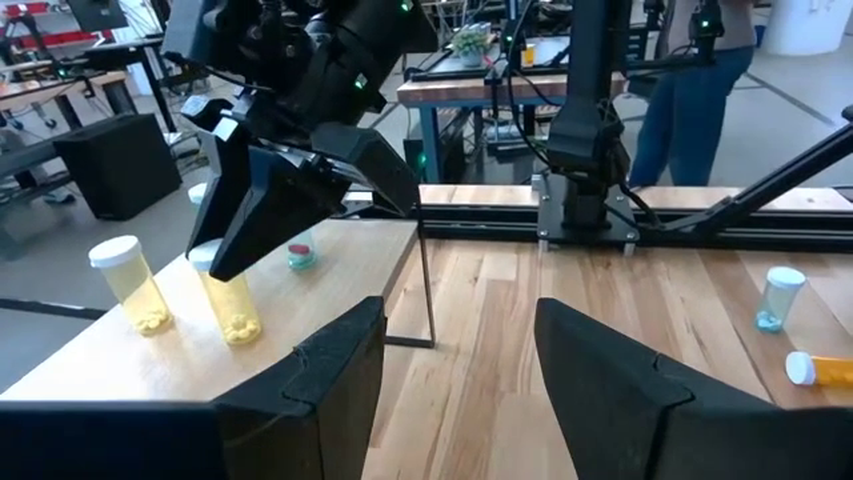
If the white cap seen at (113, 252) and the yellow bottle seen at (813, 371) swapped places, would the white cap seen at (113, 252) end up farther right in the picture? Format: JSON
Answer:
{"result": "yes"}
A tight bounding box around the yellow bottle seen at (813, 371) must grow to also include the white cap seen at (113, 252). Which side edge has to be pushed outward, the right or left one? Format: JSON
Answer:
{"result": "left"}
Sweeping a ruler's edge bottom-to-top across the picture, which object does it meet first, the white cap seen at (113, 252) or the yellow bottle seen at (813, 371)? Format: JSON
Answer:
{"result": "the yellow bottle"}
